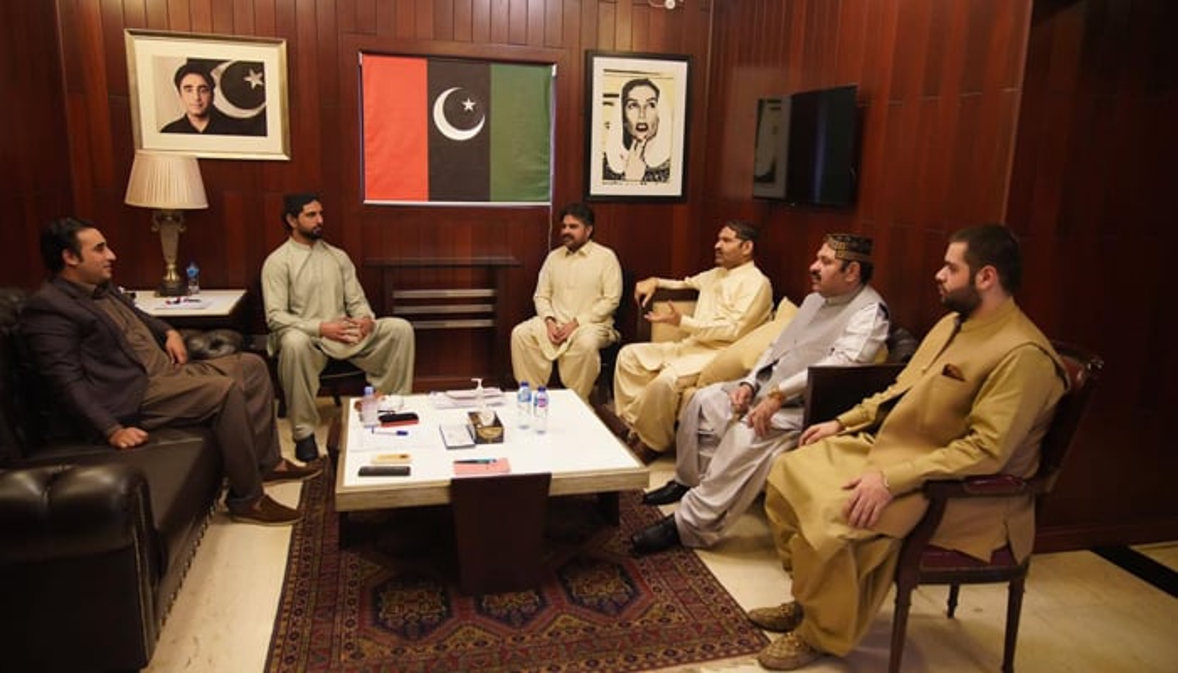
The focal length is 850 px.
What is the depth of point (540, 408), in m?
3.213
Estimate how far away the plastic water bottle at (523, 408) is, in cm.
335.2
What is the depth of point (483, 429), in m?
3.061
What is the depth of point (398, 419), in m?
3.227
